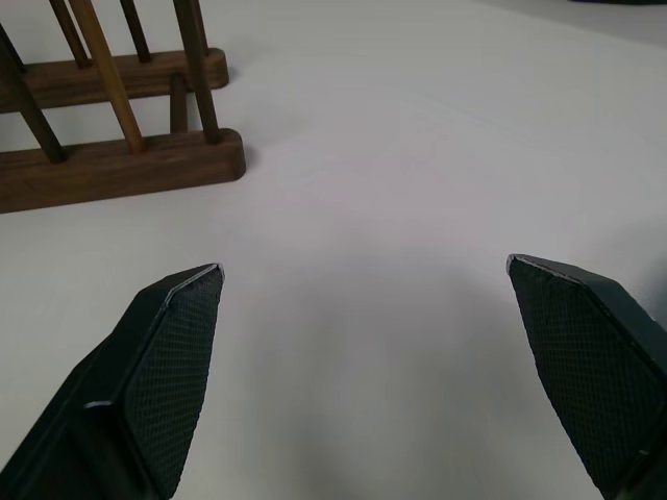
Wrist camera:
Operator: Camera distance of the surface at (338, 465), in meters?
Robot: 0.123 m
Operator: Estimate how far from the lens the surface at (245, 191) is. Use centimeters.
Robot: 21.8 cm
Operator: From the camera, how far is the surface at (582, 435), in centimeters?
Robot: 7.3 cm
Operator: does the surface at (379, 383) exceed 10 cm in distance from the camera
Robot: yes
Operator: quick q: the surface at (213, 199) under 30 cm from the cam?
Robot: yes
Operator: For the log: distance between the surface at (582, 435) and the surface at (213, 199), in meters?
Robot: 0.187 m
